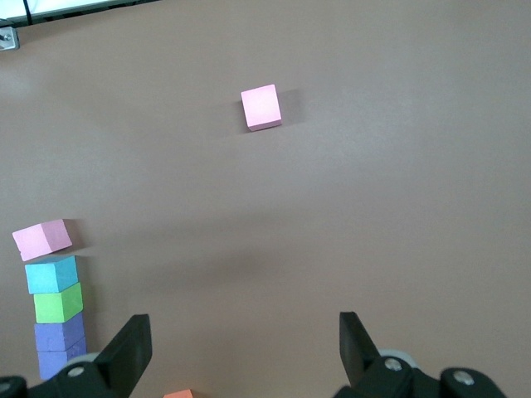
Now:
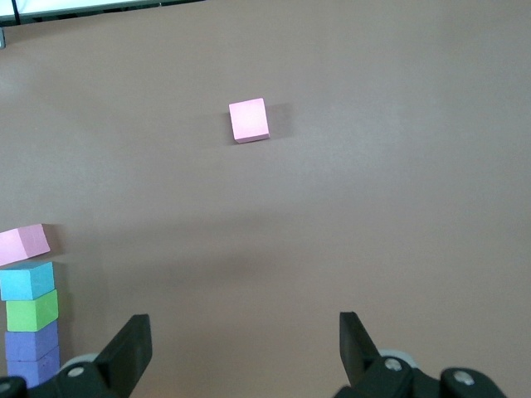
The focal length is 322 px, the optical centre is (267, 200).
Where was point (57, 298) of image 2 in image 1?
[81, 291]
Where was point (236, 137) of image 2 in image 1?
[249, 124]
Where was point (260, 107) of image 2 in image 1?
[272, 93]
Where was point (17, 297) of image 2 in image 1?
[43, 290]
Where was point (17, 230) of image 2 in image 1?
[40, 226]
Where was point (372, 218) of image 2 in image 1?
[388, 200]
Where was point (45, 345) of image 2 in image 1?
[72, 336]
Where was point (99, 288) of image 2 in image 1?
[120, 280]
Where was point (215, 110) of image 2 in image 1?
[227, 99]
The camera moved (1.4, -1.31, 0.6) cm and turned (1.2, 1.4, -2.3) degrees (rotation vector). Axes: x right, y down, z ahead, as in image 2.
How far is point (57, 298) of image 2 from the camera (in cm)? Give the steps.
Match in image 1: (81, 291)
Lens distortion: small
Without the rotation = (81, 291) rotated by (-1.2, -1.4, 2.3) degrees = (65, 292)
Disparity in x = 65 − 57 = 8 px, too small to triangulate
Estimated depth ≈ 66.1 cm
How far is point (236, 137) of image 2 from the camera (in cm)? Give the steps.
Match in image 1: (249, 124)
Lens distortion: small
Without the rotation = (249, 124) rotated by (-1.2, -1.4, 2.3) degrees = (244, 130)
Disparity in x = 244 − 236 = 8 px, too small to triangulate
Estimated depth ≈ 55.5 cm
